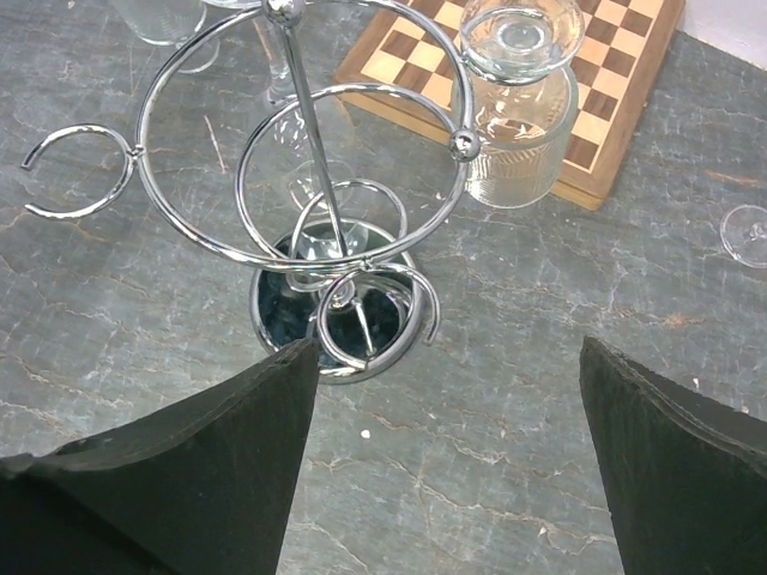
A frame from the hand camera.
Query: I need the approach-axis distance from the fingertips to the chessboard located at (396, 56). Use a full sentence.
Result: The forward distance from the fingertips along the gripper's axis to the chessboard is 42.0 centimetres.
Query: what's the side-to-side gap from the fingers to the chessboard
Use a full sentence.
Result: The lateral shift required before the jaws line up with the chessboard is 5.4 centimetres to the left.
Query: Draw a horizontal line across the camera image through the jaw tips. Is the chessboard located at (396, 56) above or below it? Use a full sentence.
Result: In the camera image, the chessboard located at (396, 56) is above the jaw tips.
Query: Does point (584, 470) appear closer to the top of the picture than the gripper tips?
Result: No.
